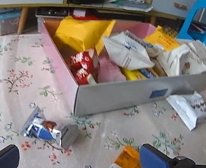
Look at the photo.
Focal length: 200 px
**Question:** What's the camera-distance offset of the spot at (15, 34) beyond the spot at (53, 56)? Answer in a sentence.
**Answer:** The depth offset of the spot at (15, 34) relative to the spot at (53, 56) is 0.772m.

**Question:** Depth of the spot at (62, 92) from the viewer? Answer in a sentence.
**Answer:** The camera sees the spot at (62, 92) at a depth of 0.267m.

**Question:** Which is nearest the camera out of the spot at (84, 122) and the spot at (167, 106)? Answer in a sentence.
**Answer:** Of the spot at (84, 122) and the spot at (167, 106), nearest the camera position is the spot at (84, 122).

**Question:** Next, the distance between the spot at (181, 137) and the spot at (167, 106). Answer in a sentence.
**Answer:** The spot at (167, 106) lies at a distance from the spot at (181, 137) of about 0.055m.

